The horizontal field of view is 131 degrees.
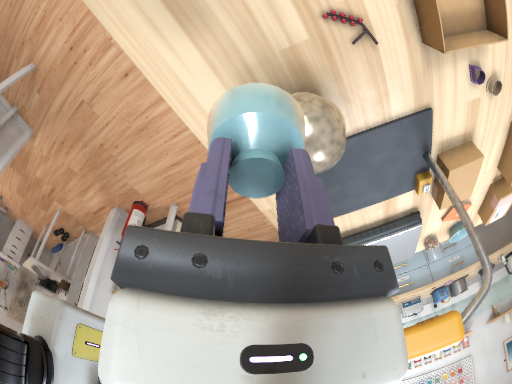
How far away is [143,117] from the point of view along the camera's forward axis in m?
1.224

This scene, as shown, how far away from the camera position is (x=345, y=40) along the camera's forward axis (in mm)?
216

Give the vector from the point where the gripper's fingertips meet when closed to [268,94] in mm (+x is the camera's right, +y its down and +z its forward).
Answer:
(7, -45, -5)

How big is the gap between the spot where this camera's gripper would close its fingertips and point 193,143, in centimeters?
135.7

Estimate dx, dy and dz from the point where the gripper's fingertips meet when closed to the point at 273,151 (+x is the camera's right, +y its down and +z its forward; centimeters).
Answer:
(1.0, -0.8, -0.8)

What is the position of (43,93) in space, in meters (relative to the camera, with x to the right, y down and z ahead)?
(-1.502, -0.696, 0.966)

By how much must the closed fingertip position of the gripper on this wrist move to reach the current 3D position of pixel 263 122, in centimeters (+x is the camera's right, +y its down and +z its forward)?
(0.4, -2.4, -1.3)

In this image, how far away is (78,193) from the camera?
1.758 metres

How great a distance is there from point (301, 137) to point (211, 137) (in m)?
0.053

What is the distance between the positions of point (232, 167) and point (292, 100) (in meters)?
0.062

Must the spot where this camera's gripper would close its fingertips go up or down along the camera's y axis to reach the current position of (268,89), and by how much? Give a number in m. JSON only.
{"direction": "up", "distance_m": 0.049}

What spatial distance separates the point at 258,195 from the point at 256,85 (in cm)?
6.9

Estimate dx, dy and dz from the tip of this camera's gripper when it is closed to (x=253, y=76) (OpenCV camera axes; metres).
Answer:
(-0.003, -0.133, 0.129)

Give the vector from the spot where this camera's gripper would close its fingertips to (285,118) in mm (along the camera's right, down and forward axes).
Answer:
(16, -27, -10)

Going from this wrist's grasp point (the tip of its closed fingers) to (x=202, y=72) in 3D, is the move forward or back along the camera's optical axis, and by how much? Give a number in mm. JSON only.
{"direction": "forward", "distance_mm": 123}

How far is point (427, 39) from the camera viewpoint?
0.181m

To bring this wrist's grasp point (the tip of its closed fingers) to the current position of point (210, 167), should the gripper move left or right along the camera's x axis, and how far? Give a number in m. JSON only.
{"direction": "left", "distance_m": 0.020}

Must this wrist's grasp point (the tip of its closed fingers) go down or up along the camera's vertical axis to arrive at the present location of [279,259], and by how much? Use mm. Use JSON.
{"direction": "down", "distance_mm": 34}

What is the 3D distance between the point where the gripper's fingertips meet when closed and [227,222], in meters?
1.963

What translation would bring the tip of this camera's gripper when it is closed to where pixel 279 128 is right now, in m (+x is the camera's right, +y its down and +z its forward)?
(0.013, -0.021, -0.011)
